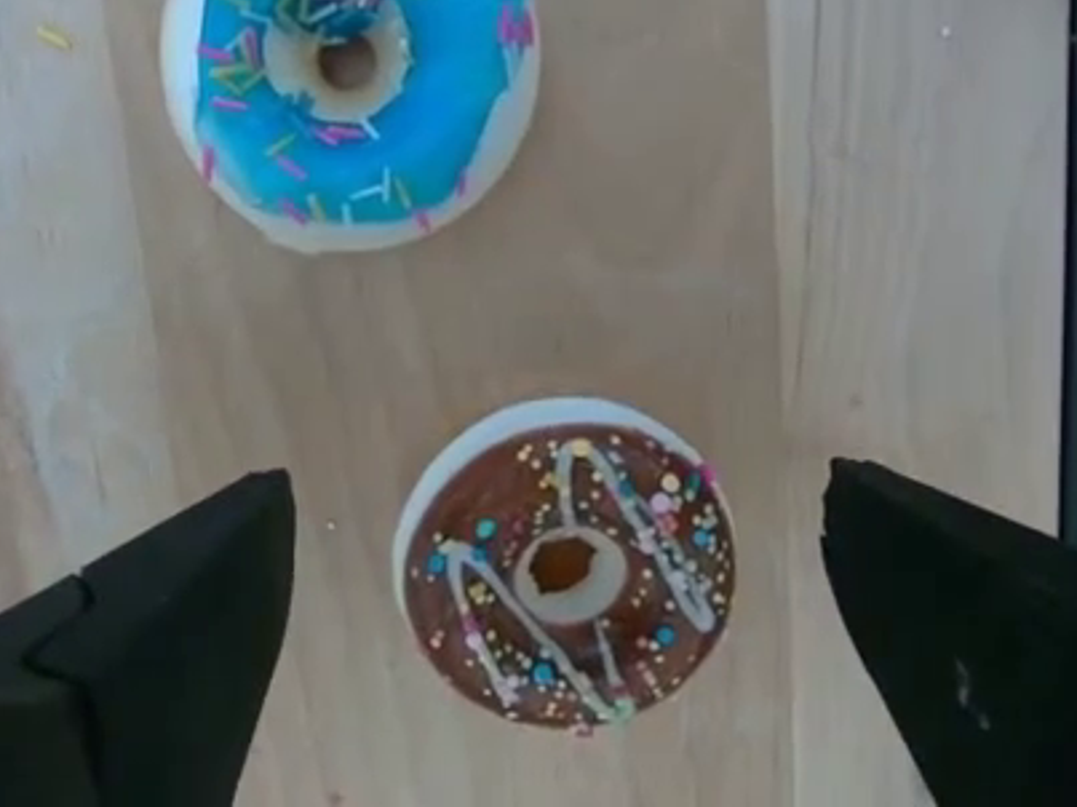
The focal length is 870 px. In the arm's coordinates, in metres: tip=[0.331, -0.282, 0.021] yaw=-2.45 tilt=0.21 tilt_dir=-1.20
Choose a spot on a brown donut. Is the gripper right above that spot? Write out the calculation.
Brown donut: at (562, 610)
Where the gripper would land: (543, 468)
Gap right in the picture ~ 0.004 m
Gap up in the picture ~ -0.022 m
Picture right, in the arm's axes = (cos(yaw), sin(yaw)) = (cos(-2.45), sin(-2.45)) = (-0.770, -0.638)
Picture up, in the arm's axes = (-sin(yaw), cos(yaw)) = (0.638, -0.770)
Move = gap right * picture right + gap up * picture up = 0.004 * (-0.770, -0.638) + (-0.022) * (0.638, -0.770) = (-0.017, 0.014) m
New position = tip + move = (0.331, -0.282) + (-0.017, 0.014) = (0.314, -0.268) m
Distance to move = sqrt((-0.017)**2 + 0.014**2) = 0.022 m
Lined up (within 0.02 m)? 0.022 >= 0.02, so no
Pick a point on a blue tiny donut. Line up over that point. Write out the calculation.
Blue tiny donut: at (348, 20)
Where the gripper would land: (543, 468)
Gap right in the picture ~ -0.025 m
Gap up in the picture ~ 0.058 m
Picture right, in the arm's axes = (cos(yaw), sin(yaw)) = (cos(-2.45), sin(-2.45)) = (-0.770, -0.638)
Picture up, in the arm's axes = (-sin(yaw), cos(yaw)) = (0.638, -0.770)
Move = gap right * picture right + gap up * picture up = -0.025 * (-0.770, -0.638) + 0.058 * (0.638, -0.770) = (0.056, -0.029) m
New position = tip + move = (0.331, -0.282) + (0.056, -0.029) = (0.387, -0.311) m
Distance to move = sqrt(0.056**2 + (-0.029)**2) = 0.063 m
Already lined up (within 0.02 m)? 0.063 >= 0.02, so no
